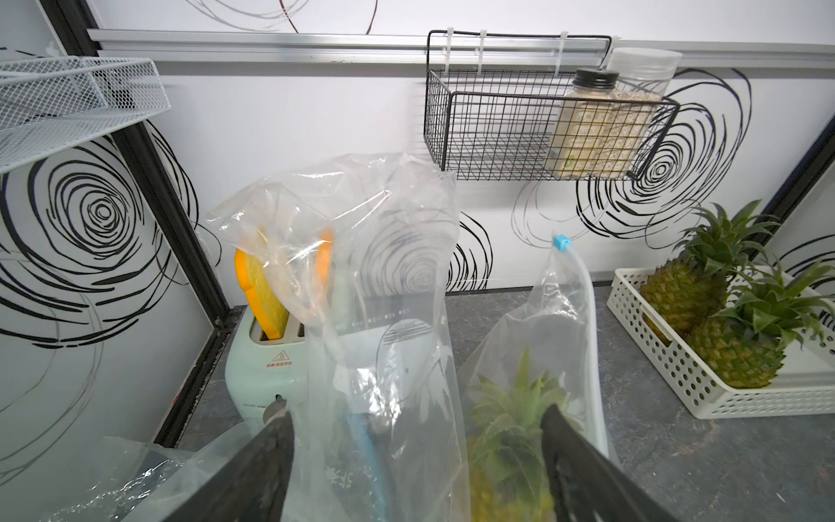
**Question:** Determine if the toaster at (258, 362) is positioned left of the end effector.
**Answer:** yes

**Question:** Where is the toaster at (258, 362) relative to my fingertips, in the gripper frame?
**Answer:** 0.161 metres left, 0.132 metres down and 0.163 metres forward

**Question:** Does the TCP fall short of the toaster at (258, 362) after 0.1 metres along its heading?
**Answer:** yes

